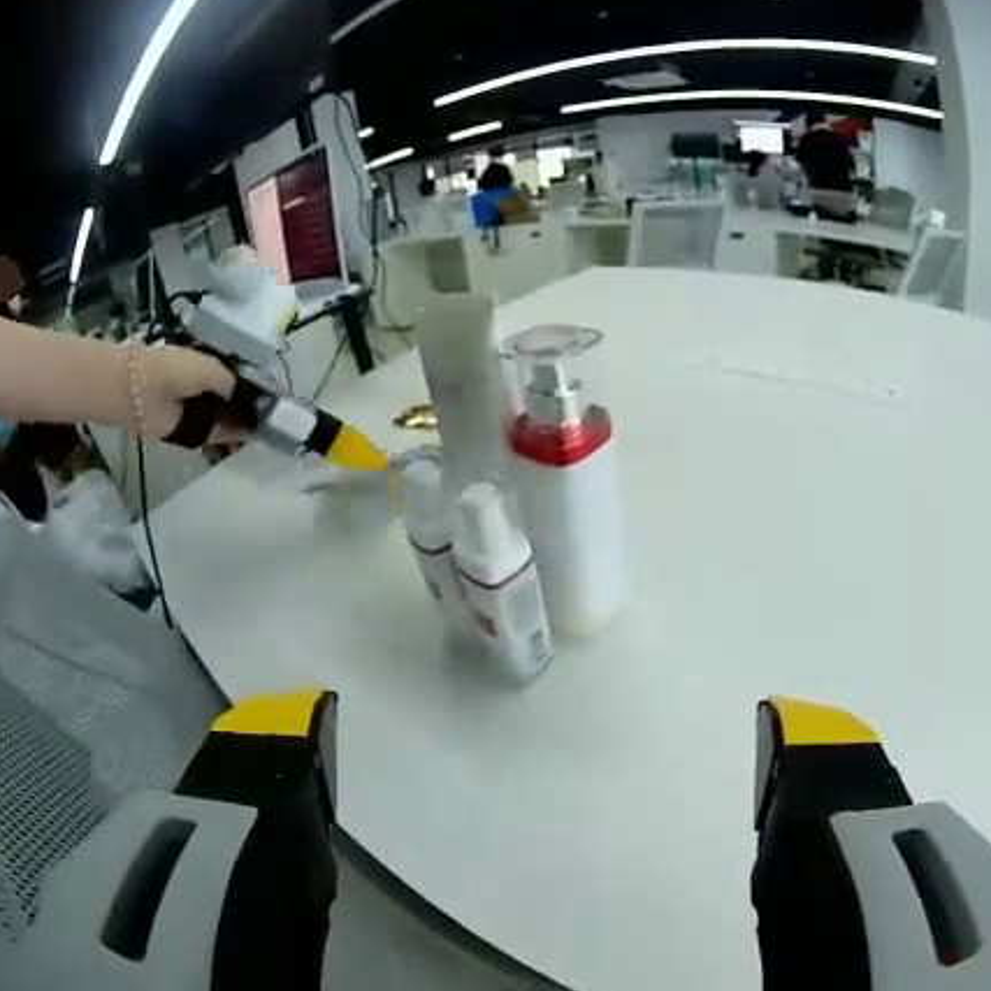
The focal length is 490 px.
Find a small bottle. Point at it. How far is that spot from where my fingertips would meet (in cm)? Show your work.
Where the fingertips would meet: pixel (566, 668), depth ≈ 12.8 cm
Small bottle: pixel (490, 551), depth ≈ 19.9 cm
Forward = object depth − fingertip depth = 19.9 − 12.8 = 7.1 cm
Right of the fingertips ≈ -2.6 cm
Down from the fingertips ≈ -2.2 cm
Distance = √(forward² + right² + down²) = √(7.1² + (-2.6)² + (-2.2)²) = 7.9 cm
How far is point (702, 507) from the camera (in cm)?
35.0
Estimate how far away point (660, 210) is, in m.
1.669
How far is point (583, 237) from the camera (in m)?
2.629
